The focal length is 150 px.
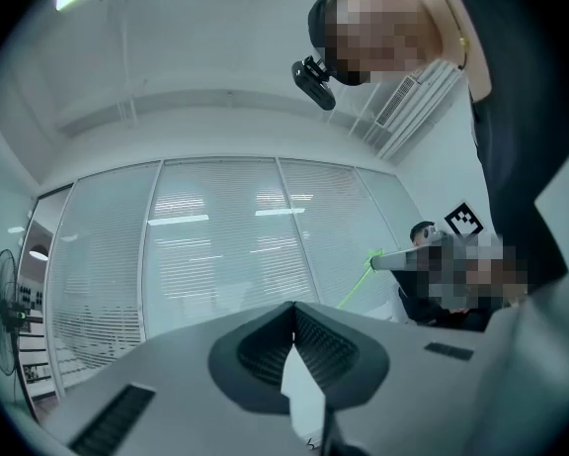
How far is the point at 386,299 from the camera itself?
1059 millimetres

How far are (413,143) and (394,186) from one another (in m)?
1.053

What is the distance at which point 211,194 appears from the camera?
1115mm

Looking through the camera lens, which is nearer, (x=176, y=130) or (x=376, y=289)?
(x=376, y=289)

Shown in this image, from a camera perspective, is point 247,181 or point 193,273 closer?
point 193,273

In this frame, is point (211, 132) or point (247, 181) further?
point (211, 132)

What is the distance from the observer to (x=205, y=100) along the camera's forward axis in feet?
5.208

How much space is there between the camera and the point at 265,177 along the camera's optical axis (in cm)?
133.2

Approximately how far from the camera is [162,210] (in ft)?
3.083

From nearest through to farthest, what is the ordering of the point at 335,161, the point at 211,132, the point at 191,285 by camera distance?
the point at 191,285 → the point at 211,132 → the point at 335,161

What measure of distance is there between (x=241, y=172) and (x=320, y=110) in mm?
1998

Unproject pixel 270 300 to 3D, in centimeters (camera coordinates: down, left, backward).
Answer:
(45.5, 9.2, -88.4)

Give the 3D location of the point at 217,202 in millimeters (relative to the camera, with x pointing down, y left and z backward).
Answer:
(-199, 518, -1099)

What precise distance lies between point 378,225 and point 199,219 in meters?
1.699

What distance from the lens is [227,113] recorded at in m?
1.689

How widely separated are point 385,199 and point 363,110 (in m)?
1.553

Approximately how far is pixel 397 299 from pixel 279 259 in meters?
1.073

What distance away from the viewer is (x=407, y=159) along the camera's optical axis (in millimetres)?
2112

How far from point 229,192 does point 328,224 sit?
876mm

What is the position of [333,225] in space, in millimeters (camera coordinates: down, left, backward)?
(-26, -431, -1273)

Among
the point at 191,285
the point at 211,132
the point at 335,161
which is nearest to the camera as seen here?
the point at 191,285

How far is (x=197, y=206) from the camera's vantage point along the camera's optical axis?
1.036 metres

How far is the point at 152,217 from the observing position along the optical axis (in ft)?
2.920
